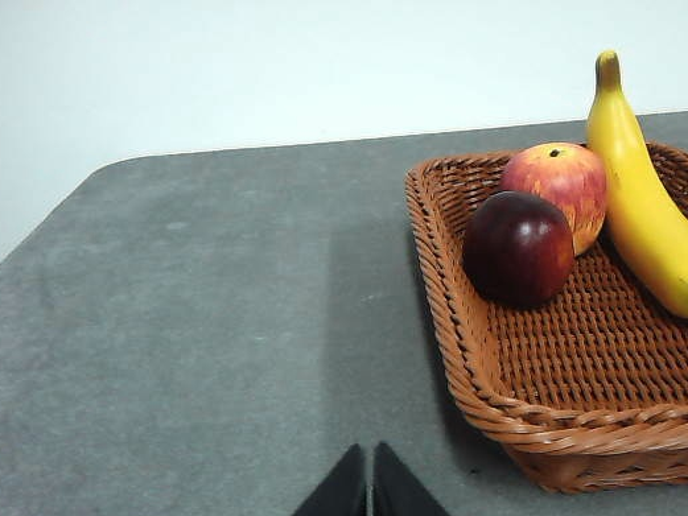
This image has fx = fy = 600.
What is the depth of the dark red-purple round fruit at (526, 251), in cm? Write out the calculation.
Actual span ~ 6.2 cm
Endpoints: (466, 234), (572, 264)
Span in the image = sqrt((572 - 466)**2 + (264 - 234)**2) = 110 px
Depth = focal length * actual span / span in the image = 600 * 6.2 / 110 = 33.8 cm
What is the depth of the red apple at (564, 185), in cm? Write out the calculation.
Actual span ~ 6.7 cm
Endpoints: (524, 149), (602, 220)
Span in the image = sqrt((602 - 524)**2 + (220 - 149)**2) = 105 px
Depth = focal length * actual span / span in the image = 600 * 6.7 / 105 = 38.3 cm
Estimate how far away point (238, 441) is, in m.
0.297
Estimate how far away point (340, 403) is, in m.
0.315
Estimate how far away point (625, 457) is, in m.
0.229
